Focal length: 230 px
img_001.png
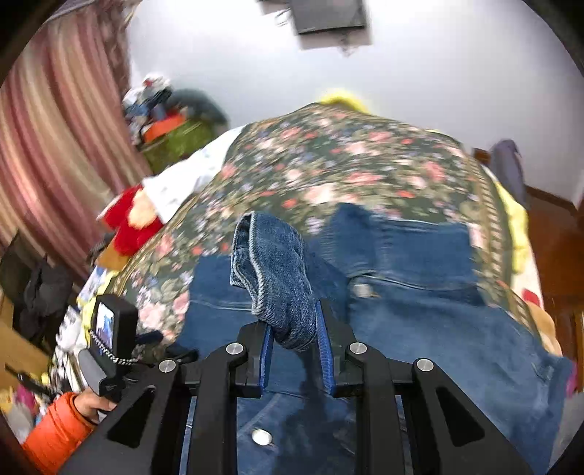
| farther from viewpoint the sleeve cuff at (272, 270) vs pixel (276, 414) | pixel (276, 414) |
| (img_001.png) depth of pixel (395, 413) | 4.4 centimetres |
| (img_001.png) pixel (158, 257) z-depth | 41.4 centimetres |
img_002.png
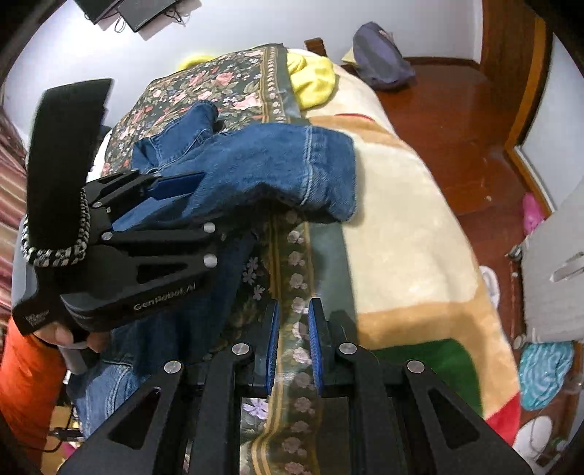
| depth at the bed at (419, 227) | 17.5 centimetres |
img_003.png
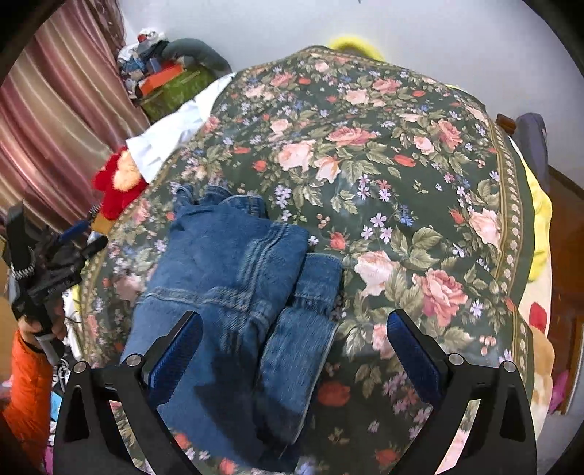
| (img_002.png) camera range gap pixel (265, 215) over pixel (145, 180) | 5.7 centimetres |
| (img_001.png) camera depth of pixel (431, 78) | 81.2 centimetres |
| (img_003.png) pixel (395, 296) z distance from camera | 18.8 centimetres |
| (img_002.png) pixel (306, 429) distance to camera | 11.3 centimetres |
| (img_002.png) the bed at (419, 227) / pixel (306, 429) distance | 18.3 centimetres |
